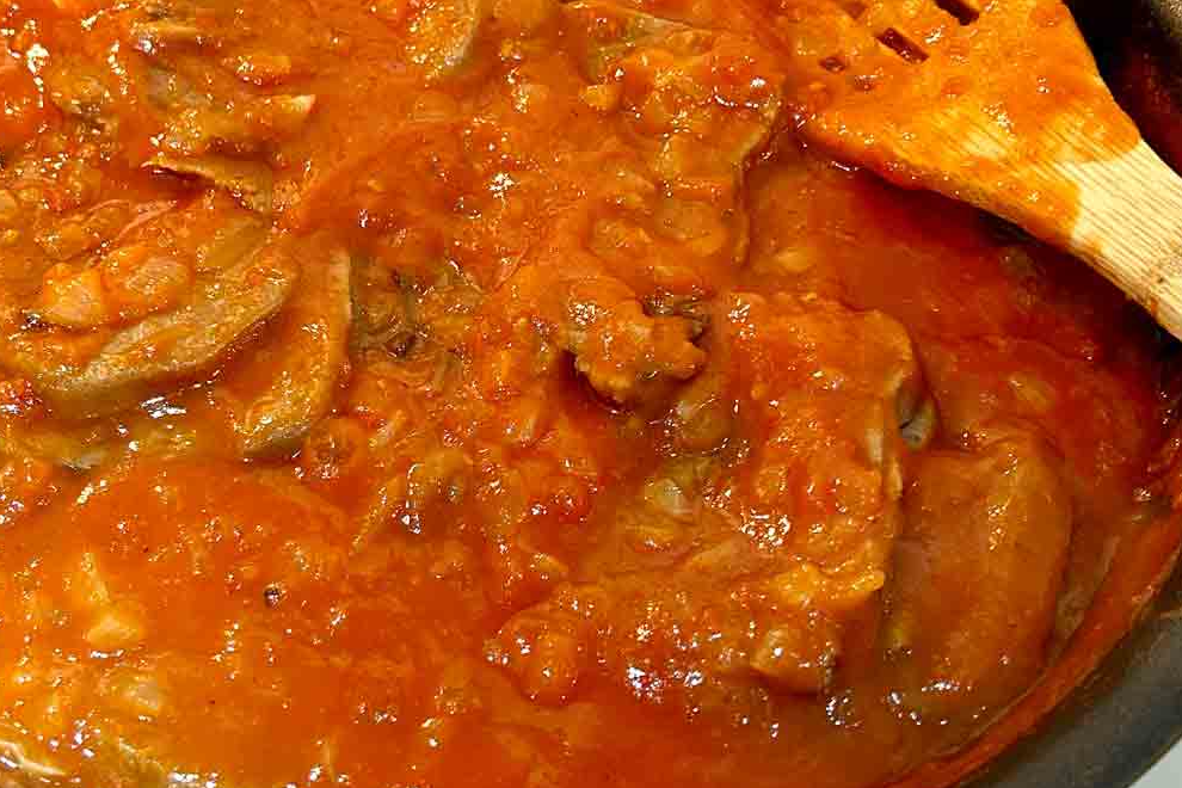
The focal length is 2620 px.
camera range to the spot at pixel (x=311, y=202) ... 53 centimeters
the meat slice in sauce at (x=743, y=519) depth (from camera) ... 49 centimeters
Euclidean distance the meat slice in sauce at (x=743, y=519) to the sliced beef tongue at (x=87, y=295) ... 13 centimeters
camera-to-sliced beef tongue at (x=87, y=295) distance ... 51 centimeters
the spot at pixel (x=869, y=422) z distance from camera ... 49 centimeters
